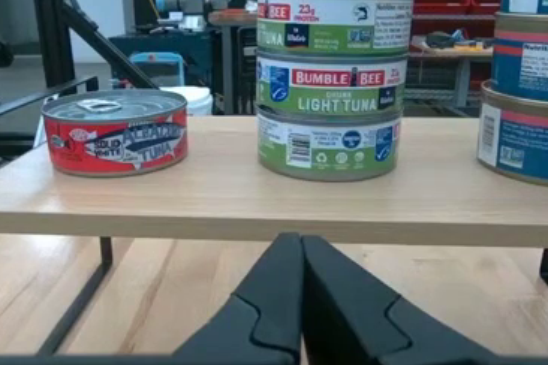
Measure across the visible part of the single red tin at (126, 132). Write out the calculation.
Real size ≈ 7.8 cm
Opposite edges: (45, 132), (186, 132)
Size in the image = 186 - 45 = 141 px
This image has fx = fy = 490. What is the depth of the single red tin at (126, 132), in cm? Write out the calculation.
Distance = focal length · real size / size in the image = 490 · 7.8 / 141 = 27.1 cm
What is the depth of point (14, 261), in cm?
47.1
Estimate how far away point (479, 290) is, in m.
0.418
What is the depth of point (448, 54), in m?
3.096
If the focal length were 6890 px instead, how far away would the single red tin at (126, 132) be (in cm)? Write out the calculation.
Distance = focal length · real size / size in the image = 6890 · 7.8 / 141 = 381.1 cm
